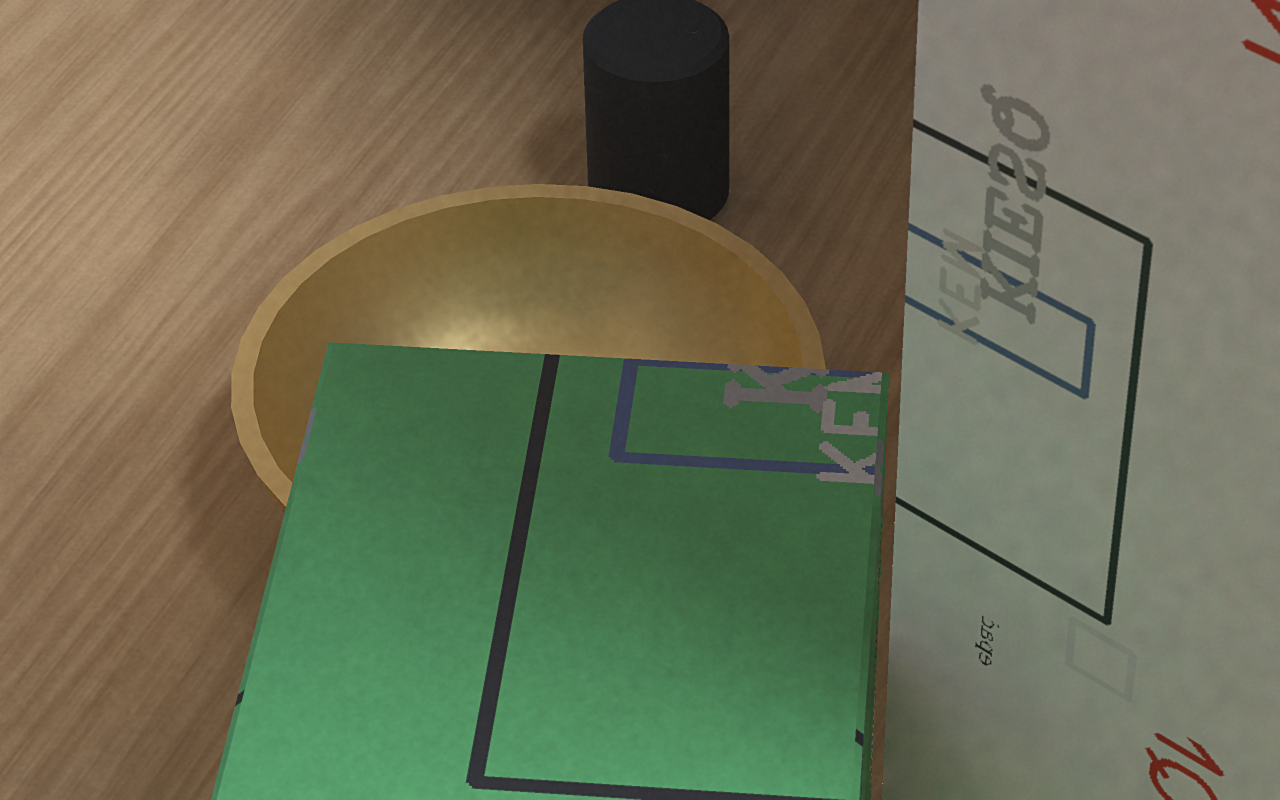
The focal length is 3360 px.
Operator: Who is nearer to the camera, the cylinder at (658, 102) or the point at (322, 410)?
Robot: The point at (322, 410)
Operator: Who is nearer to the camera, the point at (173, 105) or the point at (875, 496)?
Robot: The point at (875, 496)
Operator: Who is nearer to the camera, the point at (182, 768) or the point at (1038, 659)?
Robot: The point at (1038, 659)
Operator: Who is nearer to the camera, the point at (760, 191) or the point at (683, 369)?
Robot: The point at (683, 369)
Operator: Straight-line distance, the cylinder at (658, 102) to the point at (322, 410)?
Robot: About 13.7 cm
